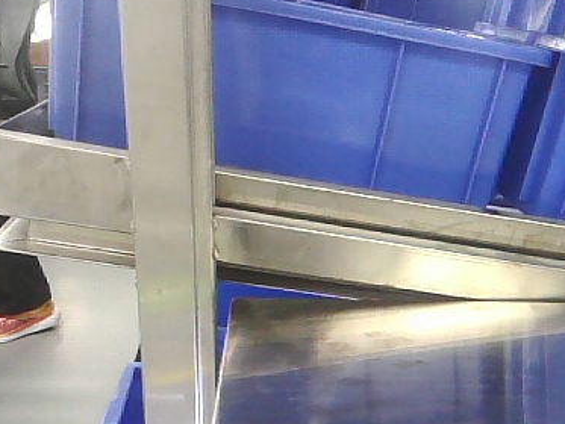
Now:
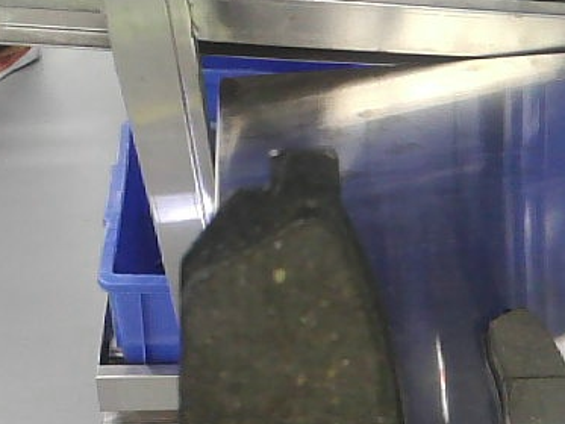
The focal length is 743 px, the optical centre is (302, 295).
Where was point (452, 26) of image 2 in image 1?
[455, 268]
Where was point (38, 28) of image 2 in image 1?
[68, 245]
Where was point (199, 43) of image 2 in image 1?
[218, 264]
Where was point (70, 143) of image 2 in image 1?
[69, 400]
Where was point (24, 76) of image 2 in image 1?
[39, 340]
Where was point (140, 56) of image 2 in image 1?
[159, 276]
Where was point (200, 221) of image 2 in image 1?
out of view
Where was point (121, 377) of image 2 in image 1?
out of view
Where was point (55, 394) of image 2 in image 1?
out of view
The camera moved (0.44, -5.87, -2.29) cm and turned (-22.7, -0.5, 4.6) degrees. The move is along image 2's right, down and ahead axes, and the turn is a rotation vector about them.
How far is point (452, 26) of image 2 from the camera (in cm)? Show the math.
Same point in image 1: (455, 268)
Lens distortion: small
Without the rotation = (455, 268) rotated by (22.7, 0.5, -4.6) degrees = (462, -63)
Parallax in y = -63 - 26 = -89 px
Pixels from centre = -63 - 295 = -358 px
Depth = (focal length · move down - pixels from centre · move ahead) / parallax = (743 · (-5.87) - (-358) · (-2.29)) / (-89) = (-4361.41 - 819.82) / (-89) = -5181.23 / (-89) = 58.2 cm
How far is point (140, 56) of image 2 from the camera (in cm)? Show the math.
Same point in image 1: (159, 276)
Lens distortion: small
Without the rotation = (159, 276) rotated by (22.7, 0.5, -4.6) degrees = (139, -25)
Parallax in y = -25 - 56 = -81 px
Pixels from centre = -25 - 295 = -320 px
Depth = (focal length · move down - pixels from centre · move ahead) / parallax = (743 · (-5.87) - (-320) · (-2.29)) / (-81) = (-4361.41 - 732.8) / (-81) = -5094.21 / (-81) = 62.9 cm
